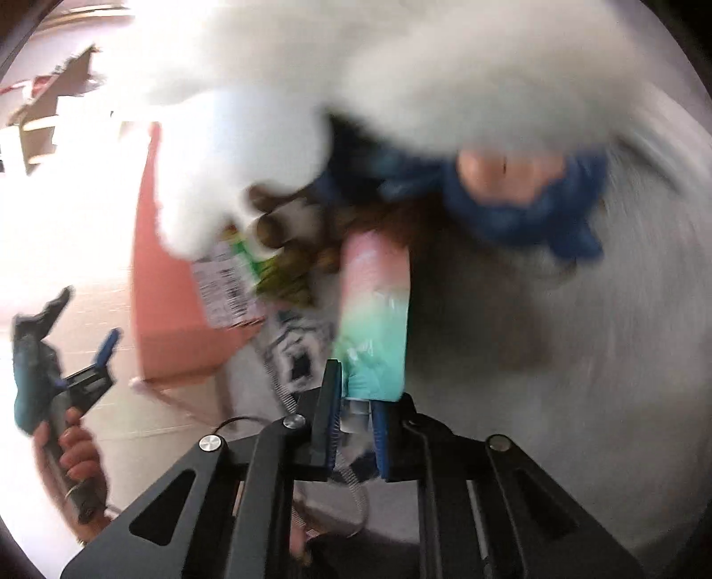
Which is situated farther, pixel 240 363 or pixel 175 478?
pixel 240 363

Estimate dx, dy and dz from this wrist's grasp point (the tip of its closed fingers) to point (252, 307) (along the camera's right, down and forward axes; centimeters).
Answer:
(-10.6, -2.2, 15.2)

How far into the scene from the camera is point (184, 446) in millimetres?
434

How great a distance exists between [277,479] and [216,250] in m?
0.285

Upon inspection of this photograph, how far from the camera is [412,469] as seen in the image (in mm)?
61

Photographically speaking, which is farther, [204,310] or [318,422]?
[204,310]

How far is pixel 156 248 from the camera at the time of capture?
23.8 centimetres

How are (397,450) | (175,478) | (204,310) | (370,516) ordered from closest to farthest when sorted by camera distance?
(175,478) < (397,450) < (370,516) < (204,310)

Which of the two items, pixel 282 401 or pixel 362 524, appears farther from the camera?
pixel 282 401

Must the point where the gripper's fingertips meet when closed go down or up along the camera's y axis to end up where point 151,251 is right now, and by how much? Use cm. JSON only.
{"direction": "up", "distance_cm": 8.2}

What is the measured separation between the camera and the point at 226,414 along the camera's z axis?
1.305 feet

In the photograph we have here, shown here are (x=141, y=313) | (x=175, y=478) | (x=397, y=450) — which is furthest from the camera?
(x=141, y=313)

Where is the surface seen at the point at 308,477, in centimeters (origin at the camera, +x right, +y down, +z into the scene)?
(-1.2, 5.2, 6.5)

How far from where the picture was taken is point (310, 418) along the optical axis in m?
0.082

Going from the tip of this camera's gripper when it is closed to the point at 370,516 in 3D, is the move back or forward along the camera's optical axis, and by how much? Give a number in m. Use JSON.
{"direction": "forward", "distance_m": 0.035}

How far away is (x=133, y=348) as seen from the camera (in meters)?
0.451

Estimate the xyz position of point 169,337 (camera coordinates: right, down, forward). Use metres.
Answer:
(-0.182, 0.043, 0.230)

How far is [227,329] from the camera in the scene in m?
0.266

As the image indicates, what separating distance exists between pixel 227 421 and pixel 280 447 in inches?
16.44

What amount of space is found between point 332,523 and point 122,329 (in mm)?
568

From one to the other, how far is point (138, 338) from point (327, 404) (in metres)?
0.232

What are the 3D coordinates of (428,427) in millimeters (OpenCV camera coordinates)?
(24, 40, 74)

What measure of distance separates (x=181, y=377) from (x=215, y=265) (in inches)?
10.04

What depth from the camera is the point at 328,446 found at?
0.071m

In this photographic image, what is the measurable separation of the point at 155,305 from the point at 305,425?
225 mm

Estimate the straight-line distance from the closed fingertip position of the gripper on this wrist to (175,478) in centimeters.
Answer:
9.5

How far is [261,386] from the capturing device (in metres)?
0.283
